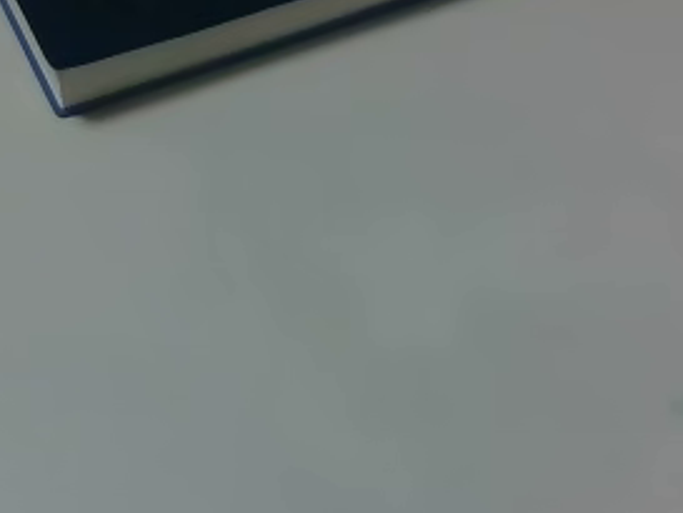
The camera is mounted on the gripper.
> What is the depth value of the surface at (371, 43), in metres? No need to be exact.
Close to 0.48 meters.
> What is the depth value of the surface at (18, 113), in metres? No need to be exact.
Close to 0.46 meters.
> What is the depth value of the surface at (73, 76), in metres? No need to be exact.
Close to 0.44 meters.
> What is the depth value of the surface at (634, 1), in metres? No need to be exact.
Close to 0.50 meters.
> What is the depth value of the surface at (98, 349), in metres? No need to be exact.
Close to 0.41 meters.
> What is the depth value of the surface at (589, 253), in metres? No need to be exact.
Close to 0.44 meters.
